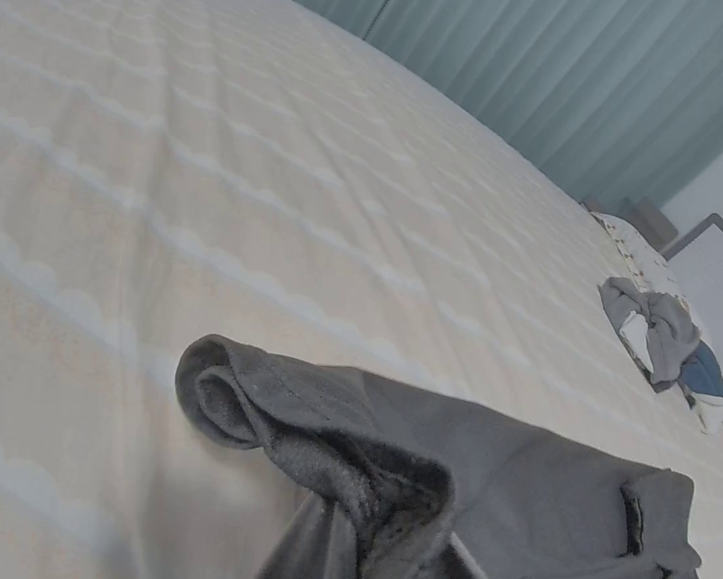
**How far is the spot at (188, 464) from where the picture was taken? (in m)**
about 0.123 m

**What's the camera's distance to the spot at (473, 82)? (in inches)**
about 51.2 in

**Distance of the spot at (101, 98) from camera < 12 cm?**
nope

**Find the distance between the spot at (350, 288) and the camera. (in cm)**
about 24.3 cm

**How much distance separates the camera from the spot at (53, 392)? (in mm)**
about 110 mm

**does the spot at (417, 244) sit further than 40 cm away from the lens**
nope

